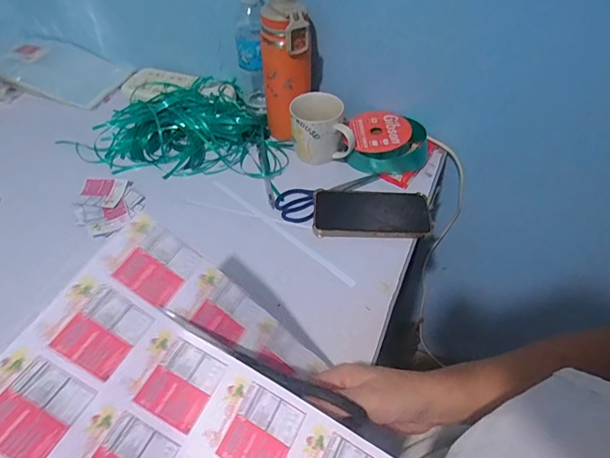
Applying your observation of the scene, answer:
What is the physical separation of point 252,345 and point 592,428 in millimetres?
260

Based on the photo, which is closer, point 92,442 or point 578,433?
point 578,433

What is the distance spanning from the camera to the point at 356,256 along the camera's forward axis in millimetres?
559

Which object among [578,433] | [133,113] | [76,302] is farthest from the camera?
[133,113]

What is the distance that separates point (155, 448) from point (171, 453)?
0.041 feet

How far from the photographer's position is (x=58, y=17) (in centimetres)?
89.4

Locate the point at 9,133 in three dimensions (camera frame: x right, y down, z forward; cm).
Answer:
(-55.3, -17.9, 76.9)

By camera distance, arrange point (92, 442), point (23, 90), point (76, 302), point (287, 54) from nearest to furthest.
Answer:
point (92, 442), point (76, 302), point (287, 54), point (23, 90)

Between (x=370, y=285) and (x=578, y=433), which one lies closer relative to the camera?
(x=578, y=433)

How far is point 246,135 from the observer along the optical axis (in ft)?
2.355

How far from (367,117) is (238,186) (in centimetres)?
25.0

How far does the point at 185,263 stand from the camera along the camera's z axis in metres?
0.359

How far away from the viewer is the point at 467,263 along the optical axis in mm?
884

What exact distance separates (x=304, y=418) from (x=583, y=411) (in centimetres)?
18.0

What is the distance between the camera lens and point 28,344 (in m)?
0.295

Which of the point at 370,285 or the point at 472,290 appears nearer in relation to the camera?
the point at 370,285

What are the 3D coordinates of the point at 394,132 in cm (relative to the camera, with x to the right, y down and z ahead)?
(14.3, -15.5, 65.8)

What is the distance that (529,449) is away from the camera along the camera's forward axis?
25.7 cm

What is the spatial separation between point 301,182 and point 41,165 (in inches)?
17.65

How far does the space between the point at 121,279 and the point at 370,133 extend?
464 mm

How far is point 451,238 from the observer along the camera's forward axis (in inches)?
33.65

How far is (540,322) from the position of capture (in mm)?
906

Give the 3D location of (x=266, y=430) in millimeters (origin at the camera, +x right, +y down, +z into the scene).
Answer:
(-29, 150, 306)
